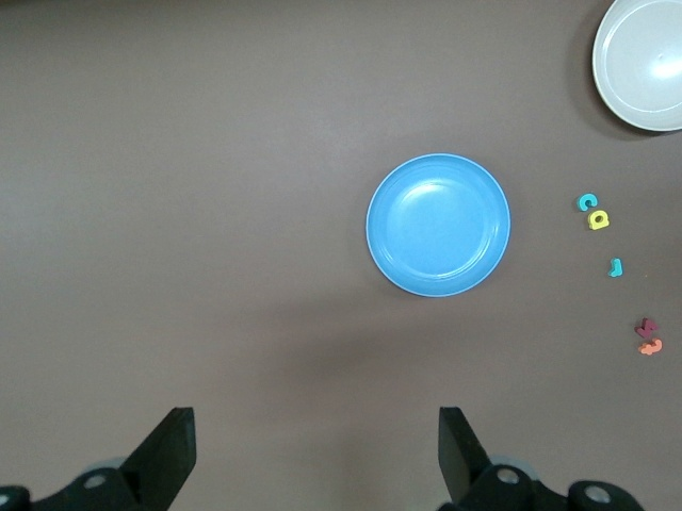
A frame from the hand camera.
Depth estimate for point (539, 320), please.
60.5 centimetres
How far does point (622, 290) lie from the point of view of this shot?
59.4 centimetres
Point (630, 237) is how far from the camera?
58.2 centimetres
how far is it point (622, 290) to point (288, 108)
54.6 centimetres
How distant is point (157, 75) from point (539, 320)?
65.1 centimetres
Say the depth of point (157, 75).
57.2 centimetres
